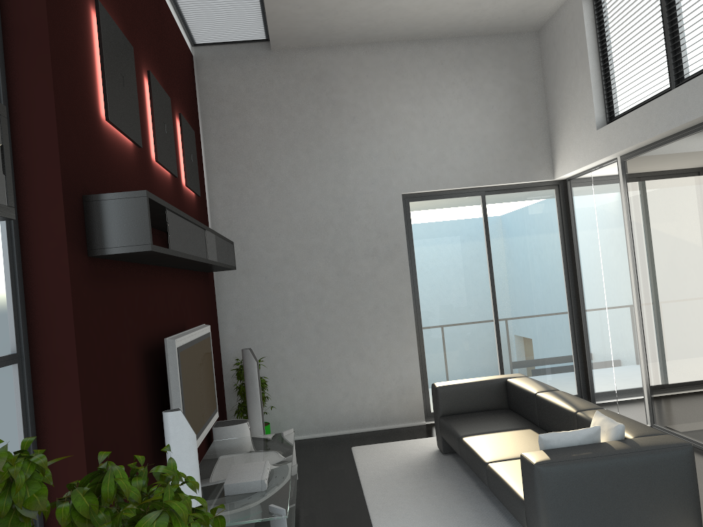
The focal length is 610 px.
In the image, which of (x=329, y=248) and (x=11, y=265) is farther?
(x=329, y=248)

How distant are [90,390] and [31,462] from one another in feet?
5.92

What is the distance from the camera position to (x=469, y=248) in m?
7.28

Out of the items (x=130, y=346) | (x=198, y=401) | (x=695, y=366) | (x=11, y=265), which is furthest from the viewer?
(x=695, y=366)

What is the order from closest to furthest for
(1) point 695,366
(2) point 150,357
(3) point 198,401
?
(2) point 150,357 < (3) point 198,401 < (1) point 695,366

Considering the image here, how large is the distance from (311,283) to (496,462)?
3341 millimetres

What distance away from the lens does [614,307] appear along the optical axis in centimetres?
647

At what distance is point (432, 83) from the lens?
7.21 meters

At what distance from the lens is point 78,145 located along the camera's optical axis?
298 cm

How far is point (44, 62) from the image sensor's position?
2.73 m

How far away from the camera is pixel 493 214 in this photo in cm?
734

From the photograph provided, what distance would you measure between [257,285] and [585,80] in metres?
4.15

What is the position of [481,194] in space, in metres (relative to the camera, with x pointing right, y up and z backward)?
(1.56, 0.83, -7.31)

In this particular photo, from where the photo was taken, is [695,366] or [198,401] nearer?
[198,401]

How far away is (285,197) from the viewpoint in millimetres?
7032

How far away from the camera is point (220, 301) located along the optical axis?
22.7 feet

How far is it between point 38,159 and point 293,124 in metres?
4.56

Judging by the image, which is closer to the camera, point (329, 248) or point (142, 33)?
point (142, 33)

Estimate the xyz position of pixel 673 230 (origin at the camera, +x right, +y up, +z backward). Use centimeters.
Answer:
(280, 29, -529)

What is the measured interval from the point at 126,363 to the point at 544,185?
556cm

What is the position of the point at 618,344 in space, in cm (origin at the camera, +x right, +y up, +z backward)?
(283, -86, -647)

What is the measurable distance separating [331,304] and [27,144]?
15.1 ft

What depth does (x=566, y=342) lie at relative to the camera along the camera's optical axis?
734 centimetres
